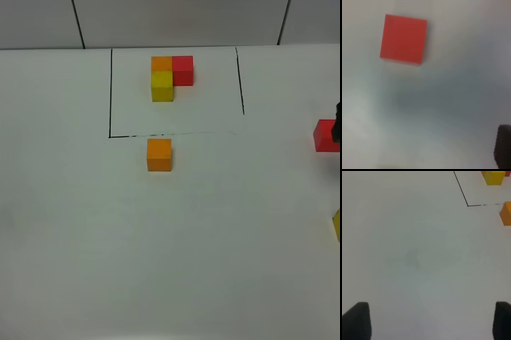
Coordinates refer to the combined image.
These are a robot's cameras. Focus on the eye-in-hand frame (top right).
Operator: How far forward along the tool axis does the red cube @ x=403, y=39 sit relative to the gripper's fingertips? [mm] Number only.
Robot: 94
